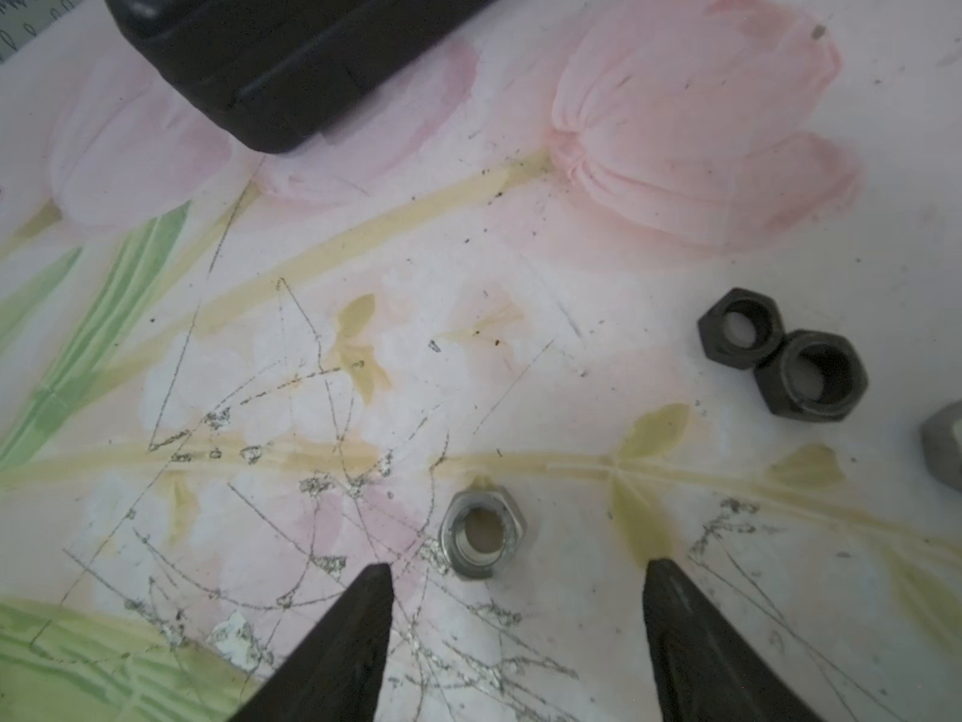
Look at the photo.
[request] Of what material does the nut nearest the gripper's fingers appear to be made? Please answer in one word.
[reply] Metal
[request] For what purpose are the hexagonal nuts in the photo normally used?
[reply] Fastening onto bolts
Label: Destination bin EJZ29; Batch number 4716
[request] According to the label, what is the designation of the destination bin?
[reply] The destination bin is EJZ29.
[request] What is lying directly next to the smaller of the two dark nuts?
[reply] The larger dark nut is lying directly next to it.
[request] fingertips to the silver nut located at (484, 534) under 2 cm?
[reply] no
